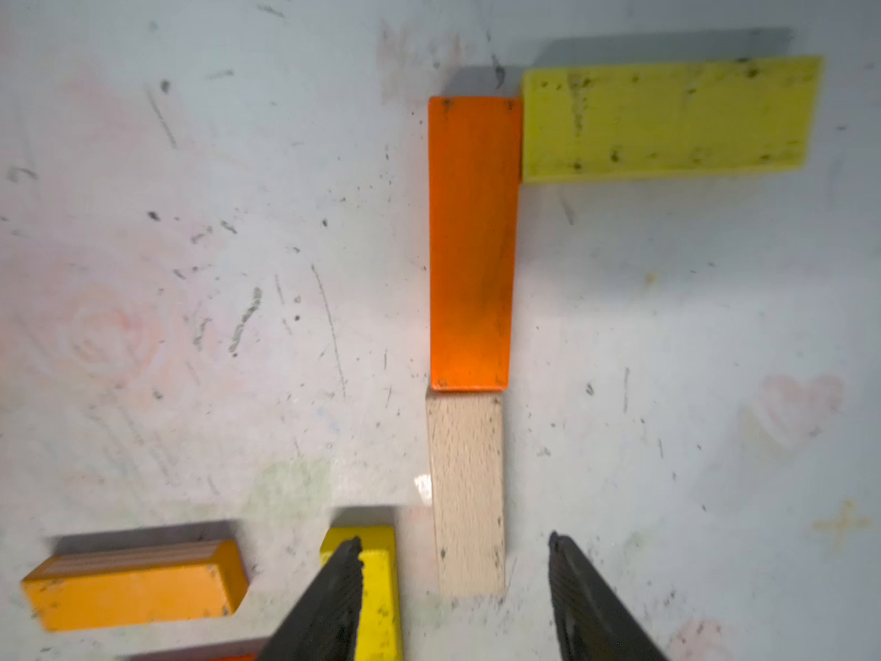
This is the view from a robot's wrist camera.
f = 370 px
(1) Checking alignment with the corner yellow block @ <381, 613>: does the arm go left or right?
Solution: left
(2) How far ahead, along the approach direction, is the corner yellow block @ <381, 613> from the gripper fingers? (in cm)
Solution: roughly 3 centimeters
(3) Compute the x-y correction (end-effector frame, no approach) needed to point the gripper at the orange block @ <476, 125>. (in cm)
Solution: right by 1 centimeter / up by 9 centimeters
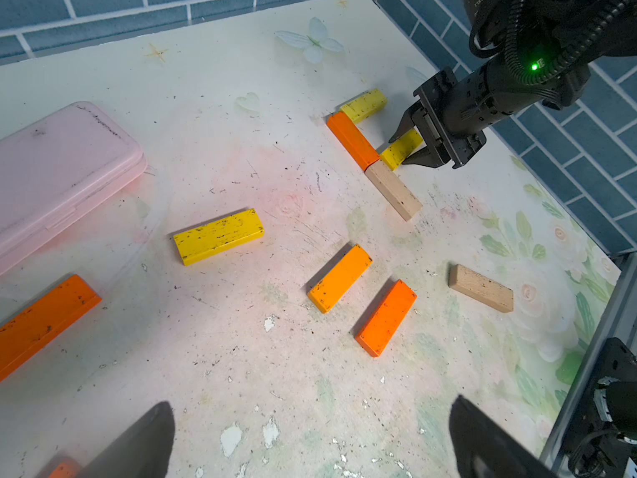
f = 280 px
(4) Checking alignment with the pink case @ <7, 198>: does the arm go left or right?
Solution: left
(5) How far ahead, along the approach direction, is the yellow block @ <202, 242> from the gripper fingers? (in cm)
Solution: roughly 20 centimeters
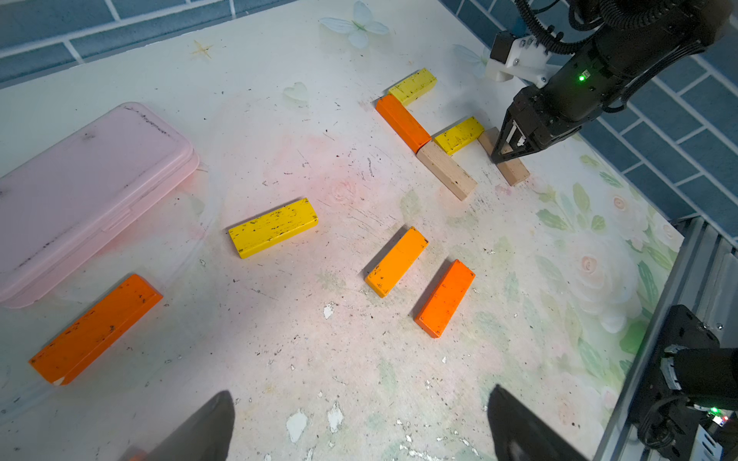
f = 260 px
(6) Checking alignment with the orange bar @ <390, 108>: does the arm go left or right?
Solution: right
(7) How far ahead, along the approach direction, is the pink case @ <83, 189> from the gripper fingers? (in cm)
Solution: roughly 17 centimeters
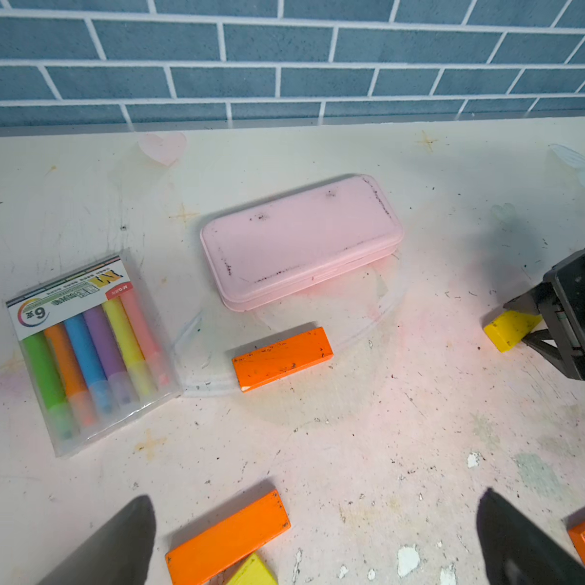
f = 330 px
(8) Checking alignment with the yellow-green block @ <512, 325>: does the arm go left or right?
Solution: right
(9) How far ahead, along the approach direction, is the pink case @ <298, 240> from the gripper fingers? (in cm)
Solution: roughly 25 centimeters
